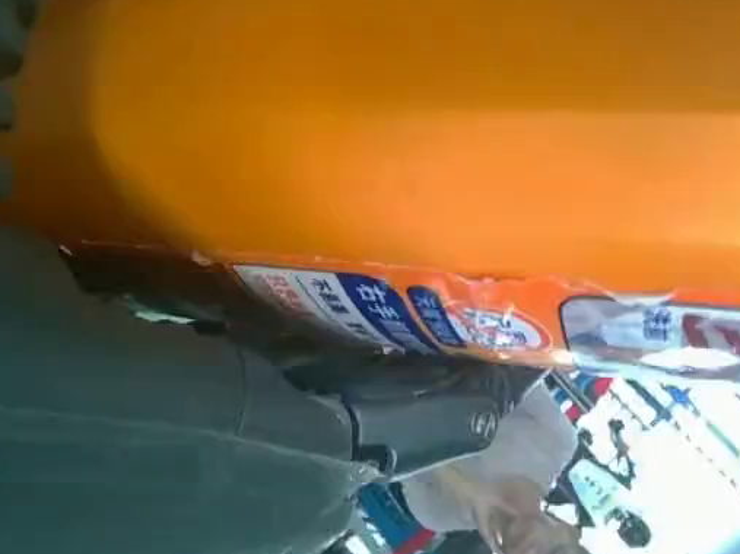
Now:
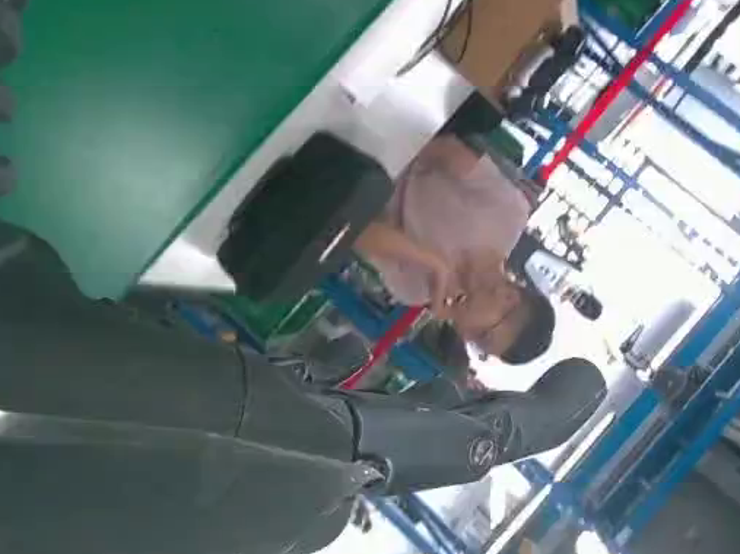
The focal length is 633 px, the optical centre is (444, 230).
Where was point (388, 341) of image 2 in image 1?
[406, 553]
